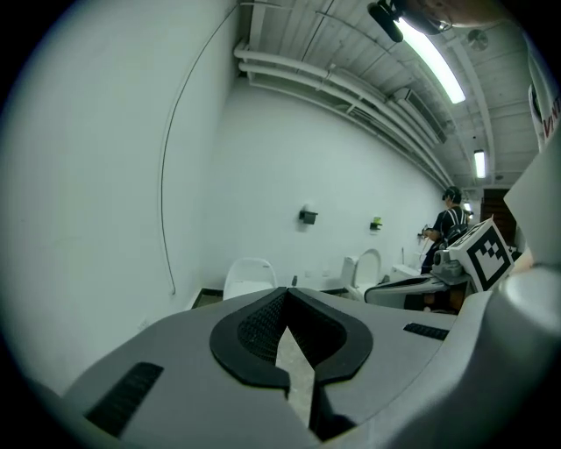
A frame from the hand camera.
Depth reading at the spot at 392,179? Tell me briefly.
Close to 1.76 m.
depth of the spot at 307,228
Tell me briefly.
1.50 m.
Range to the spot at 266,117? Tell me briefly.
Somewhere near 1.24 m.
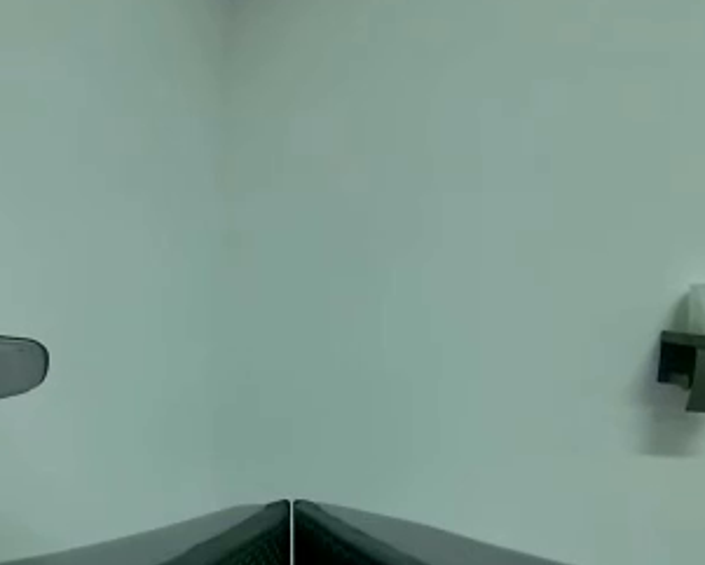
Depth reading at the spot at 291,455? Tell me briefly.
Close to 0.81 m.
depth of the spot at 535,261
Tell me briefly.
0.68 m.
Range to the spot at 113,343? Tell me briefly.
Somewhere near 0.60 m.
